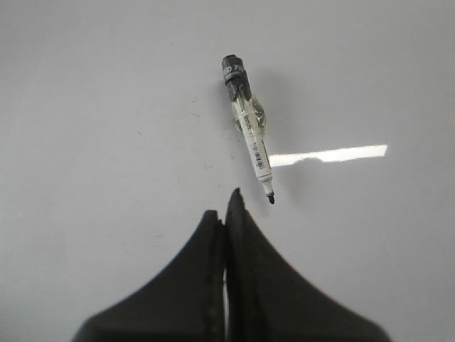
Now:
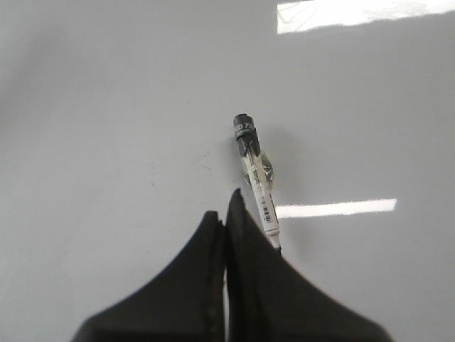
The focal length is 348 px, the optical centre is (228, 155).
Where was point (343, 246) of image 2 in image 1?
[337, 190]
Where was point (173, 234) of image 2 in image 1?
[163, 184]
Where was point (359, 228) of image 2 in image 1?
[353, 172]
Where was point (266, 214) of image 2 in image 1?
[258, 160]
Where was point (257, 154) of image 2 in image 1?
[247, 99]
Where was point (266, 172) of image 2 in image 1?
[258, 117]
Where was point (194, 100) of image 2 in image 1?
[179, 40]
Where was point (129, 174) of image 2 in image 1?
[114, 123]
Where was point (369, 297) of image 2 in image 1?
[361, 239]
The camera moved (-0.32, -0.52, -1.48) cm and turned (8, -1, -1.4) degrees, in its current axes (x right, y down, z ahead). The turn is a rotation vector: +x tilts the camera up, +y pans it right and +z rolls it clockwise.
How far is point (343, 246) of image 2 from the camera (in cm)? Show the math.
Match in image 1: (337, 190)
Lens distortion: small
Without the rotation = (337, 190) rotated by (-8, 1, 1.4) degrees = (345, 243)
Parallax in y = 243 − 246 = -3 px, too small to triangulate
Depth by eye ≈ 33.0 cm
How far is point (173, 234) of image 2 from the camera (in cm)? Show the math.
Match in image 1: (163, 184)
Lens distortion: small
Without the rotation = (163, 184) rotated by (-8, 1, 1.4) degrees = (167, 232)
Parallax in x = 167 − 173 = -6 px, too small to triangulate
Depth by eye ≈ 34.3 cm
